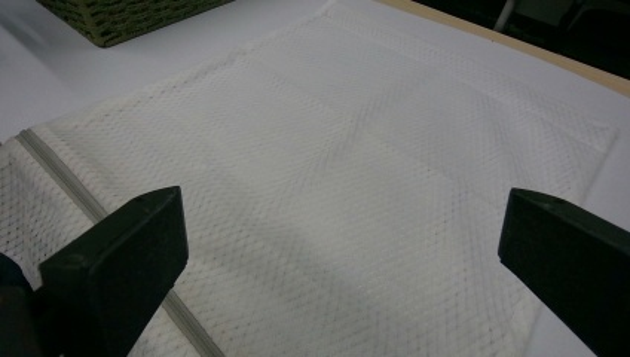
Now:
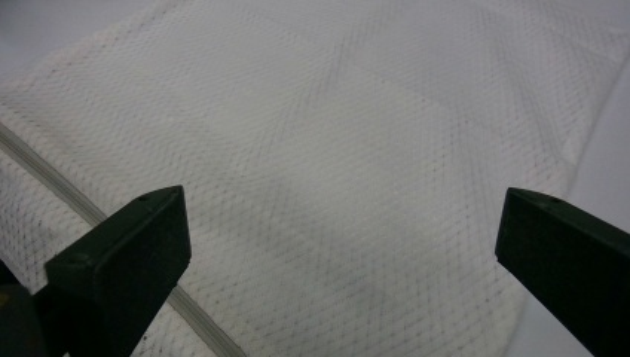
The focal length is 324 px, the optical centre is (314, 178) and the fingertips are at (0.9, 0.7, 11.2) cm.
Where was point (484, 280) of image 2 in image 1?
[480, 341]
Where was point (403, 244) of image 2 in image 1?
[406, 300]
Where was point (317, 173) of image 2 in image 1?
[330, 227]
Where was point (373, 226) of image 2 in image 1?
[379, 281]
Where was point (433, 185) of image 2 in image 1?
[434, 247]
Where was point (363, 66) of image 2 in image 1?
[376, 134]
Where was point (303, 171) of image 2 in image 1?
[318, 224]
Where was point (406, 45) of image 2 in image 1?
[415, 120]
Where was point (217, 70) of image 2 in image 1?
[247, 127]
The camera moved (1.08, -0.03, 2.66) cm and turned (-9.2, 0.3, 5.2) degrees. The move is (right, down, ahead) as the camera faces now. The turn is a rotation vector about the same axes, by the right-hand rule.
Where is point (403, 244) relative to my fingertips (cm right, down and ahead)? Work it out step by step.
In image 1: (406, 300)
Lens distortion: small
Without the rotation = (406, 300) rotated by (9.2, -0.3, -5.2) degrees = (408, 235)
Shift in y = 235 − 244 = -9 px, too small to triangulate
Depth by eye ≈ 19.6 cm
Right of the camera = (x − centre x) × depth / focal length = (403 − 314) × 19.6 / 324 = 5.4 cm
Down from the camera = (y − centre y) × depth / focal length = (244 − 178) × 19.6 / 324 = 4.0 cm
From the fingertips = (right, down, depth) − fingertips = (5.4, 4.0, 19.6) − (0.9, 0.7, 11.2) = (4.5, 3.3, 8.4) cm
Between the fingers? no
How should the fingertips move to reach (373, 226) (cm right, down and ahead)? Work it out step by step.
In image 1: (379, 281)
Lens distortion: small
Without the rotation = (379, 281) rotated by (9.2, -0.3, -5.2) degrees = (381, 220)
Shift in x = 381 − 373 = 8 px, too small to triangulate
Depth by eye ≈ 20.1 cm
Right of the camera = (x − centre x) × depth / focal length = (373 − 314) × 20.1 / 324 = 3.7 cm
Down from the camera = (y − centre y) × depth / focal length = (226 − 178) × 20.1 / 324 = 3.0 cm
From the fingertips = (right, down, depth) − fingertips = (3.7, 3.0, 20.1) − (0.9, 0.7, 11.2) = (2.8, 2.3, 8.9) cm
Between the fingers? no
